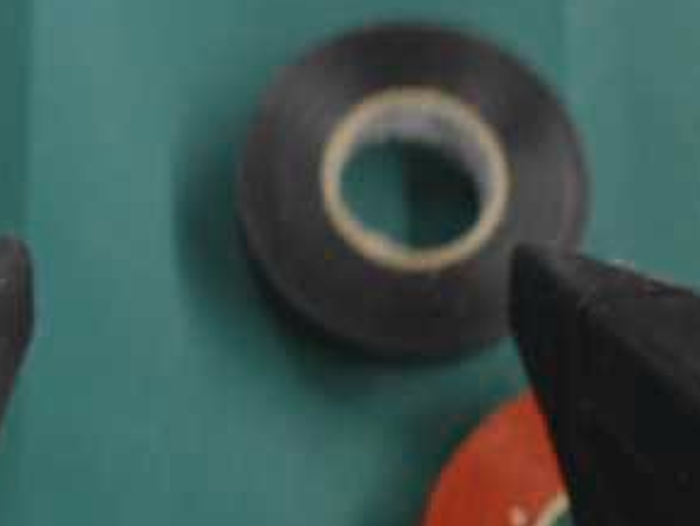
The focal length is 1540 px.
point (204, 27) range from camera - 33 centimetres
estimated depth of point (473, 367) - 32 centimetres
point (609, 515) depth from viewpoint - 14 centimetres
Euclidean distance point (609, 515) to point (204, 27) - 21 centimetres
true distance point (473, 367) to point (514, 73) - 6 centimetres
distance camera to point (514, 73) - 31 centimetres
